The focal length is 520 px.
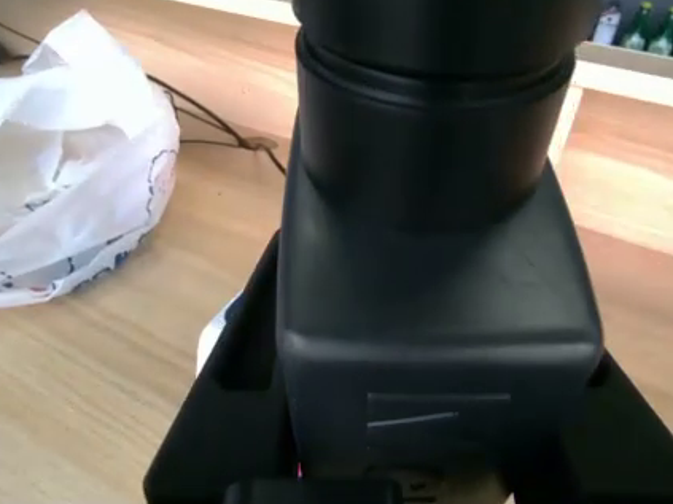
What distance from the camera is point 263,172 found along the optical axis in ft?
1.77

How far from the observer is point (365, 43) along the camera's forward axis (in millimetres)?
56

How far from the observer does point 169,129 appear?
431 mm

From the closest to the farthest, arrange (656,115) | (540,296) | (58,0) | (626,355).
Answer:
(540,296)
(626,355)
(656,115)
(58,0)

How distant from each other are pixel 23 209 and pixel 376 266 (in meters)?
0.42

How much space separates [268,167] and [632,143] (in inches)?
13.60

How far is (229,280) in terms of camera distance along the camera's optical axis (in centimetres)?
36.5

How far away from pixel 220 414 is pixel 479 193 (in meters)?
0.05

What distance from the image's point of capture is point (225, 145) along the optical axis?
0.59 metres

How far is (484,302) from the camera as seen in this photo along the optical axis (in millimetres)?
64

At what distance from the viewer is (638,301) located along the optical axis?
15.42 inches

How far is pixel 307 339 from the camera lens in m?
0.06

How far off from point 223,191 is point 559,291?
17.90 inches

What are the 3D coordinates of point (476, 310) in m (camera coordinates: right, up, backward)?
(0.017, -0.007, -0.063)

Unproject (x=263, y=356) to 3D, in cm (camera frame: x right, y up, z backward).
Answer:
(-1.2, -1.8, -8.7)

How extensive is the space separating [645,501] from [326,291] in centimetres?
4.9

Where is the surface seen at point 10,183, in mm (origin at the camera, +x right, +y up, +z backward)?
(-269, 57, -442)

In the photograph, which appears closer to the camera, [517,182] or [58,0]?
[517,182]

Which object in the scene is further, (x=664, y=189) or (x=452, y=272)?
(x=664, y=189)

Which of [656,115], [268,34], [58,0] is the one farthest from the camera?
[58,0]

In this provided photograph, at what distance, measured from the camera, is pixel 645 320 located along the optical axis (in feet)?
1.21

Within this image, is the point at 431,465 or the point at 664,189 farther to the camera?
the point at 664,189

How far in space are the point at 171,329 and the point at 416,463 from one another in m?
0.26
